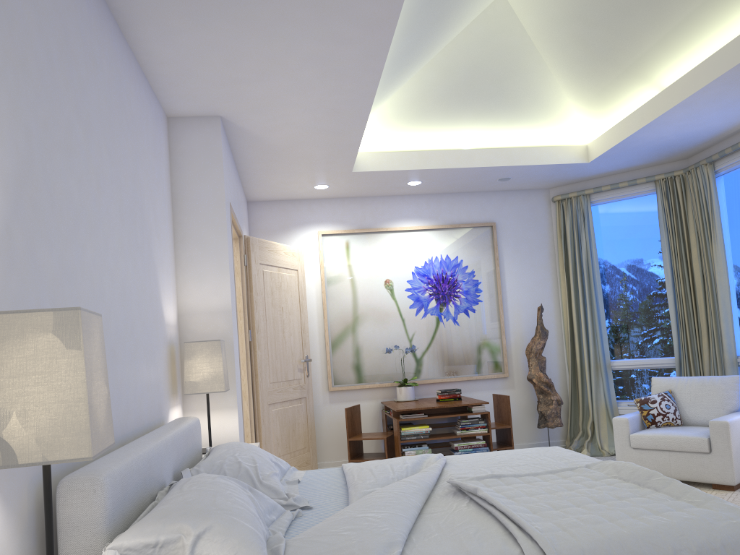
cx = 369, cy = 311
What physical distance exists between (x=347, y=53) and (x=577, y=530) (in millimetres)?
2368

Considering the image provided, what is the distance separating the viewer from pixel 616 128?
4.88m

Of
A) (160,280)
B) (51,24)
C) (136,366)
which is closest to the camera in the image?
(51,24)

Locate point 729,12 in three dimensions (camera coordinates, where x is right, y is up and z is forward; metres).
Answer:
(2.00, 1.67, 3.57)

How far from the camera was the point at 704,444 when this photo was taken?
4.21m

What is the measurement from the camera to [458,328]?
5.96 m

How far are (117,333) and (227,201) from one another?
1.69 meters

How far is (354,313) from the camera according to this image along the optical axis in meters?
5.86

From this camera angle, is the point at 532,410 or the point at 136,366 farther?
the point at 532,410

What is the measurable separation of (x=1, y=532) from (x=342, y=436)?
4494mm

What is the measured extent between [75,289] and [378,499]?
1.16 metres

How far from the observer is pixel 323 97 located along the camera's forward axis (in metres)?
3.58

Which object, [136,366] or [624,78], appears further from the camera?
[624,78]

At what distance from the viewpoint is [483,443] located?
5017mm

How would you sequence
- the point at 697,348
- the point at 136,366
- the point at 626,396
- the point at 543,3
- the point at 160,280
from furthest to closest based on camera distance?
the point at 626,396
the point at 697,348
the point at 543,3
the point at 160,280
the point at 136,366

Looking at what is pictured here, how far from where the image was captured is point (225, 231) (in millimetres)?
3700

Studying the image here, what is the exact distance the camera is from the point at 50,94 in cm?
183

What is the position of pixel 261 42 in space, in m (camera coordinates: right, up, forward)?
(-0.49, 1.23, 2.91)

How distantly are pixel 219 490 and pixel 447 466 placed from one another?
134 centimetres

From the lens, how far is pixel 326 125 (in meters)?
4.03

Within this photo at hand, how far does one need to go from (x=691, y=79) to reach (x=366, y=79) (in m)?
2.09

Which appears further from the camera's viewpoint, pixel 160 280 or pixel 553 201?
pixel 553 201

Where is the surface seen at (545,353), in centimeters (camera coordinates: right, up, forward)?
(167, -40, 606)
